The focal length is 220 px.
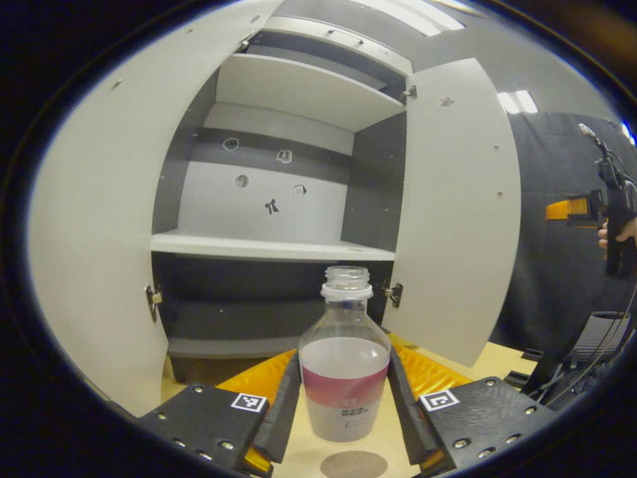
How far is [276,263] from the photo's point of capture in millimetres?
619

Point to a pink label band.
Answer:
(344, 390)

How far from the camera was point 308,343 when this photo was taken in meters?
0.12

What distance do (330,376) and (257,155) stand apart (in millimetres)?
624

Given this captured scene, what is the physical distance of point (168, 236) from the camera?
0.33m

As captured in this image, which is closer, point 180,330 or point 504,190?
point 504,190

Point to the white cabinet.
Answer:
(274,246)

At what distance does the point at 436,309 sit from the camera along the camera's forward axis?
1.183 ft

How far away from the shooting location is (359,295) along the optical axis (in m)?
0.12

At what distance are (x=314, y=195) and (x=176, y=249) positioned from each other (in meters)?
0.47

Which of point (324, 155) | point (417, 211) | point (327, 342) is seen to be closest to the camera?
point (327, 342)

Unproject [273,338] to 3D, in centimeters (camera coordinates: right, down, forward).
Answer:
(-9.2, 22.0, 36.8)

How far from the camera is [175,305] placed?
39.8cm

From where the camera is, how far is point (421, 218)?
42.5cm

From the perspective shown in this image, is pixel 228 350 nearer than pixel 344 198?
Yes

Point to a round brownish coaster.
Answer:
(353,465)

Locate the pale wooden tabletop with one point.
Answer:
(369, 441)

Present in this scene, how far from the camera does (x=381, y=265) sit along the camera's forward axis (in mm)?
508

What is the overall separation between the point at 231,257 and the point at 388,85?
2.645 ft

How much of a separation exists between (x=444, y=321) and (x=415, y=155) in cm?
43.3

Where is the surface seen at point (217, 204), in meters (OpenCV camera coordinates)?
(-0.286, -0.110, 0.548)
